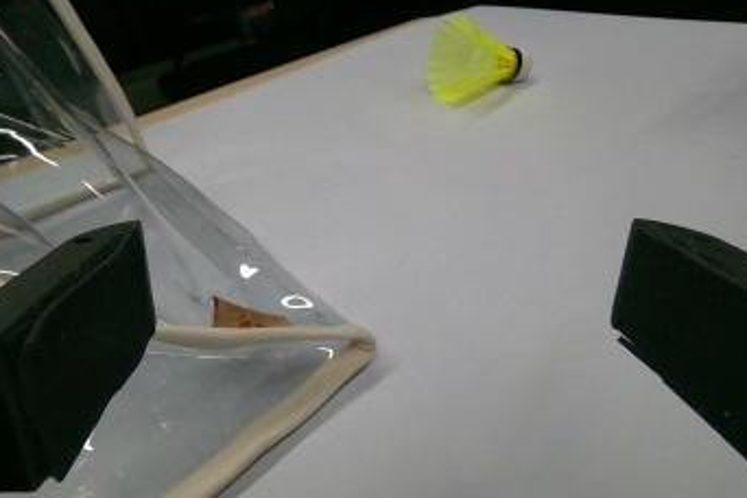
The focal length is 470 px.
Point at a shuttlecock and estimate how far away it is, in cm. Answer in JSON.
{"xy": [472, 57], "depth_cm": 36.5}
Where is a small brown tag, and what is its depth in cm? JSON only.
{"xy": [243, 313], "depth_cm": 16.9}
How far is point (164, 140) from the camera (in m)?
0.376
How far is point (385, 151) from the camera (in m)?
0.319
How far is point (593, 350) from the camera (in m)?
0.170
